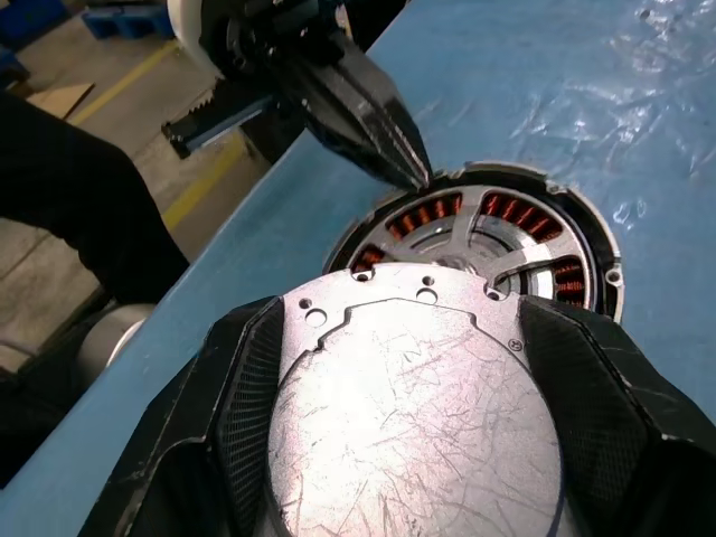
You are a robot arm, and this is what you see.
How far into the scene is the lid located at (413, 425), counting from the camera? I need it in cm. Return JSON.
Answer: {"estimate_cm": 8.2}
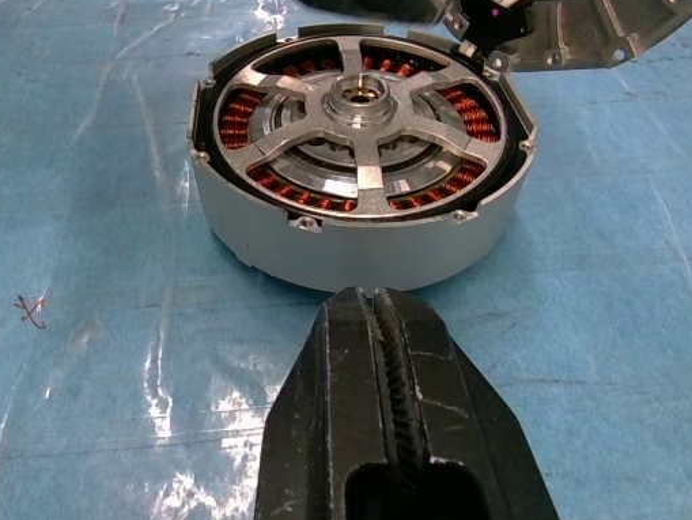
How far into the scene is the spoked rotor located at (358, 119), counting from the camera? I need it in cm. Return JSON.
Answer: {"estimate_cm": 13.7}
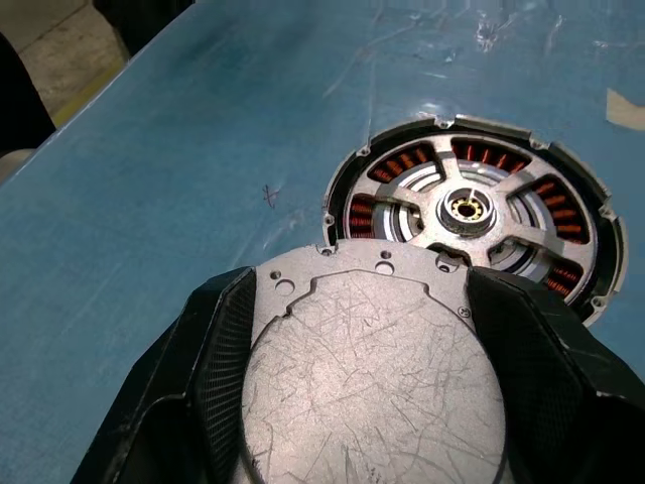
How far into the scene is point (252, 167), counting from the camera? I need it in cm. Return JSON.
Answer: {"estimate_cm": 17.8}
